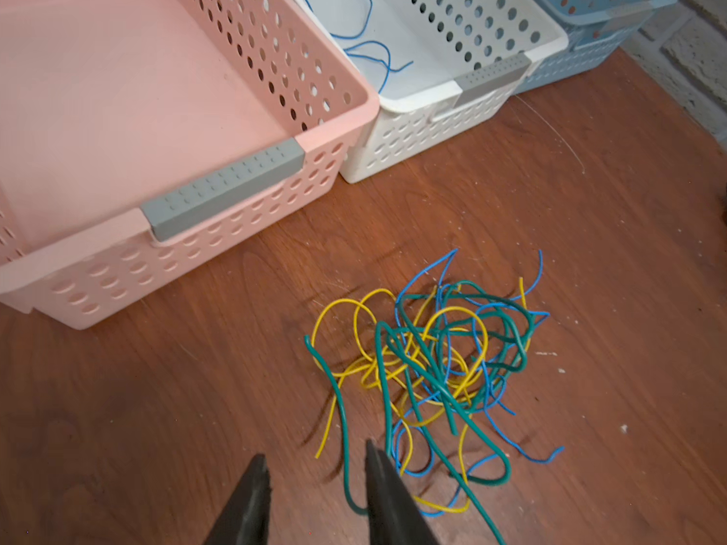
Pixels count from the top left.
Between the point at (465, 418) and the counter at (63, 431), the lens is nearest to the counter at (63, 431).
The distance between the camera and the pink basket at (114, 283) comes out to 15 cm.
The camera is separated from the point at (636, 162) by 41 cm.
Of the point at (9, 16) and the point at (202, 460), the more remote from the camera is the point at (9, 16).
